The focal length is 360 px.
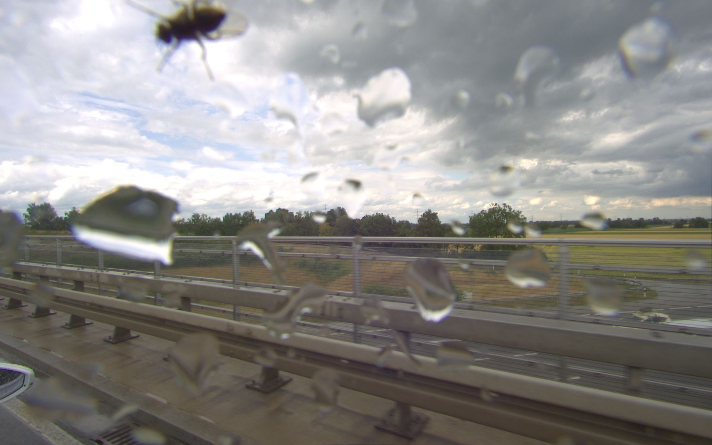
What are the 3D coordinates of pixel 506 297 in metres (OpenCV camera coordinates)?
(19.76, 8.66, 47.83)

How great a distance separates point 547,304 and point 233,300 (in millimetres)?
37202

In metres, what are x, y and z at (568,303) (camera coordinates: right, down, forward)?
(23.53, 7.94, 40.42)

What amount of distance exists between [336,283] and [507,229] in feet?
125

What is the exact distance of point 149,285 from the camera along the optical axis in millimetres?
4234

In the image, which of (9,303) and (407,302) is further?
(407,302)

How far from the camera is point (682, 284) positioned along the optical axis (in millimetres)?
2552

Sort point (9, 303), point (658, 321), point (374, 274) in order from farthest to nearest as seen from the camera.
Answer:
point (374, 274), point (658, 321), point (9, 303)

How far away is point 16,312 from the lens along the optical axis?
20.5 feet

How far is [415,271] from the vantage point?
72.1m

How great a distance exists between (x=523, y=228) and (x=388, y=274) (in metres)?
30.9

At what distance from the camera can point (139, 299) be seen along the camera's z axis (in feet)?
21.4

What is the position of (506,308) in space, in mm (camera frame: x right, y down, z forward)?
(16034, 8123, 38833)

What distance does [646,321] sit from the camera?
93.7ft

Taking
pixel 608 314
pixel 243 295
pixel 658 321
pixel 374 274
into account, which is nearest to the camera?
pixel 658 321

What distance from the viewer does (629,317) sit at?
3006cm

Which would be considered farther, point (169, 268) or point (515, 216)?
point (515, 216)

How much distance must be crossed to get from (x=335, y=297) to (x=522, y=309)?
20.7m

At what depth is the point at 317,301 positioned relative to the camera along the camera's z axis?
144ft

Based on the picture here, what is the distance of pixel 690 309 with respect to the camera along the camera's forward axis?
37.2m

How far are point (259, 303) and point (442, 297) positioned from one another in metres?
20.9

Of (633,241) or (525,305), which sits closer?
(633,241)

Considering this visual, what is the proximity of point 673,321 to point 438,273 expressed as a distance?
1584 inches
